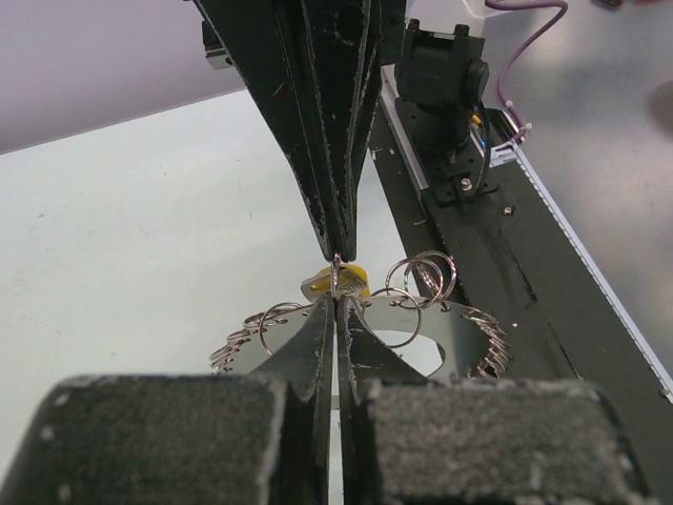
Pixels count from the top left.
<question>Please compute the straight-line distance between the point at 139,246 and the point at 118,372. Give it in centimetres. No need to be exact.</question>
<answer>16 centimetres</answer>
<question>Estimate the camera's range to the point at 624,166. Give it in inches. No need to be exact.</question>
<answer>18 inches</answer>
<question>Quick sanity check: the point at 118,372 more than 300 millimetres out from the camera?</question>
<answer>Yes</answer>
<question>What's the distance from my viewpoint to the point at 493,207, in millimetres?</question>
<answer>449 millimetres</answer>
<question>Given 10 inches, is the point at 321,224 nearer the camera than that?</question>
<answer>Yes</answer>
